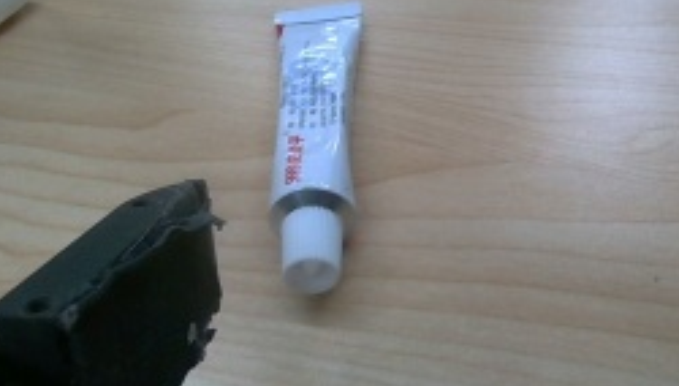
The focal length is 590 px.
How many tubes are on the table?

There is one tube on the table.

For the tube @ (316, 126) and pixel (229, 343), which is farther from the camera?

I'd go with the tube @ (316, 126).

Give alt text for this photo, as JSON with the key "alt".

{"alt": "A small ointment-style tube lying on a wooden surface, with a worn dark gripper finger at the lower left."}

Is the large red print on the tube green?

No, it's red.

How far off is pixel (229, 343) from the tube @ (316, 126)?

About 6 cm apart.

Tell me how far into the scene the white screw cap @ (310, 251) sits, measured from the camera.

About 14 cm from the camera.

